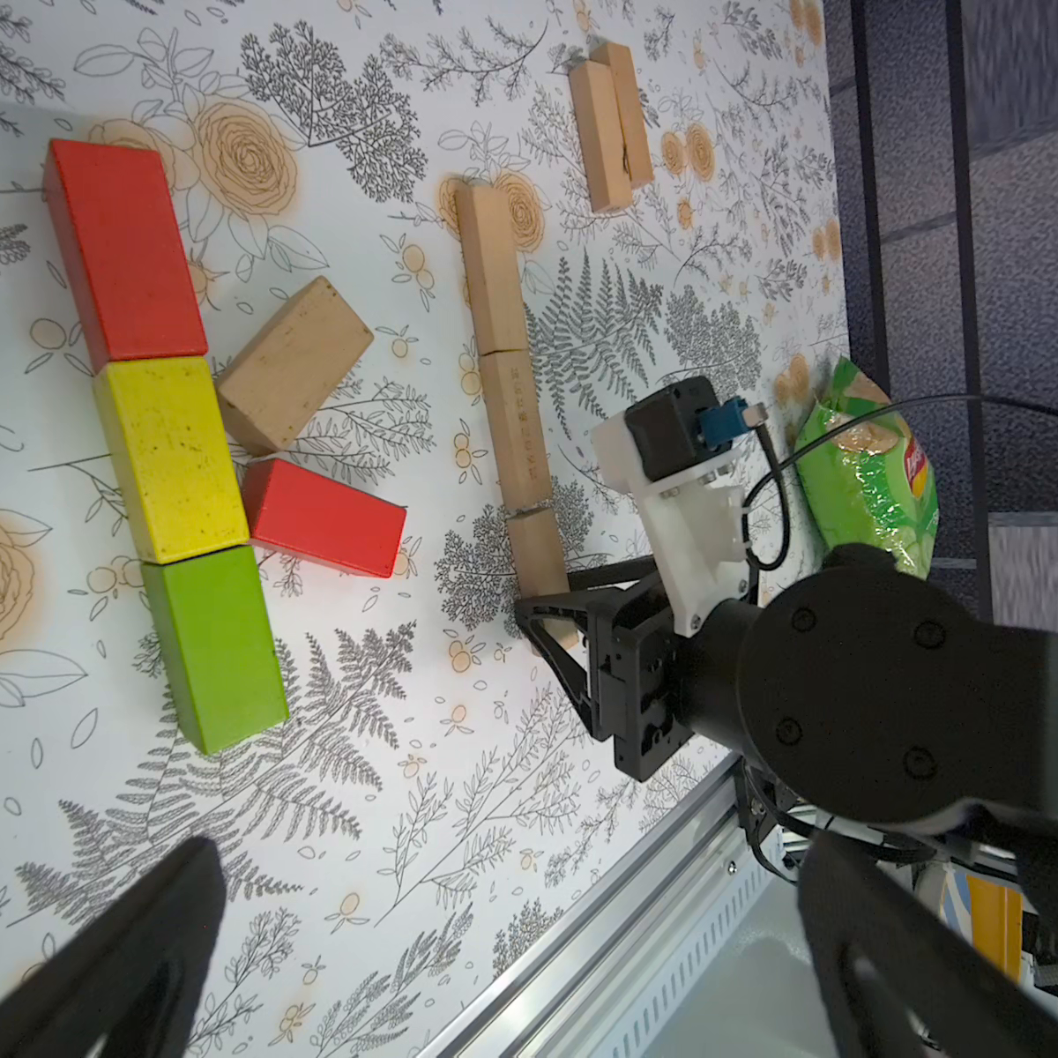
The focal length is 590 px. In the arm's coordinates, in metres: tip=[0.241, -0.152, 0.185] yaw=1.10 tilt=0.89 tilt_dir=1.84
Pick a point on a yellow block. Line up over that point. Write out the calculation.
Yellow block: at (155, 398)
Spot straight below the gripper: (223, 715)
Gap right in the image ~ -0.025 m
Gap up in the image ~ 0.095 m
Image right, in the arm's axes = (cos(yaw), sin(yaw)) = (cos(1.10), sin(1.10)) = (0.454, 0.891)
Image up, in the arm's axes = (-sin(yaw), cos(yaw)) = (-0.891, 0.454)
Move = gap right * image right + gap up * image up = -0.025 * (0.454, 0.891) + 0.095 * (-0.891, 0.454) = (-0.096, 0.021) m
Goal = tip + move = (0.241, -0.152) + (-0.096, 0.021) = (0.145, -0.131) m
Length of the move = sqrt((-0.096)**2 + 0.021**2) = 0.098 m
Lined up before the move (within 0.02 m)? 0.098 >= 0.02, so no
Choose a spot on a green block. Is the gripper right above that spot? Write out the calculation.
Green block: at (203, 592)
Spot straight below the gripper: (223, 715)
Gap right in the image ~ -0.008 m
Gap up in the image ~ 0.038 m
Image right, in the arm's axes = (cos(yaw), sin(yaw)) = (cos(1.10), sin(1.10)) = (0.454, 0.891)
Image up, in the arm's axes = (-sin(yaw), cos(yaw)) = (-0.891, 0.454)
Move = gap right * image right + gap up * image up = -0.008 * (0.454, 0.891) + 0.038 * (-0.891, 0.454) = (-0.037, 0.010) m
Goal = tip + move = (0.241, -0.152) + (-0.037, 0.010) = (0.204, -0.142) m
Length of the move = sqrt((-0.037)**2 + 0.010**2) = 0.038 m
Lined up (within 0.02 m)? 0.038 >= 0.02, so no
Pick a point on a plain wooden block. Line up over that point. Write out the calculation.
Plain wooden block: at (302, 354)
Spot straight below the gripper: (223, 715)
Gap right in the image ~ 0.022 m
Gap up in the image ~ 0.119 m
Image right, in the arm's axes = (cos(yaw), sin(yaw)) = (cos(1.10), sin(1.10)) = (0.454, 0.891)
Image up, in the arm's axes = (-sin(yaw), cos(yaw)) = (-0.891, 0.454)
Move = gap right * image right + gap up * image up = 0.022 * (0.454, 0.891) + 0.119 * (-0.891, 0.454) = (-0.096, 0.074) m
Goal = tip + move = (0.241, -0.152) + (-0.096, 0.074) = (0.145, -0.078) m
Length of the move = sqrt((-0.096)**2 + 0.074**2) = 0.121 m
Lined up before the move (within 0.02 m)? 0.121 >= 0.02, so no
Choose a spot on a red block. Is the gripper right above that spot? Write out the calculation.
Red block: at (108, 192)
Spot straight below the gripper: (223, 715)
Gap right in the image ~ -0.040 m
Gap up in the image ~ 0.150 m
Image right, in the arm's axes = (cos(yaw), sin(yaw)) = (cos(1.10), sin(1.10)) = (0.454, 0.891)
Image up, in the arm's axes = (-sin(yaw), cos(yaw)) = (-0.891, 0.454)
Move = gap right * image right + gap up * image up = -0.040 * (0.454, 0.891) + 0.150 * (-0.891, 0.454) = (-0.152, 0.032) m
Goal = tip + move = (0.241, -0.152) + (-0.152, 0.032) = (0.089, -0.120) m
Length of the move = sqrt((-0.152)**2 + 0.032**2) = 0.155 m
Lined up (within 0.02 m)? 0.155 >= 0.02, so no
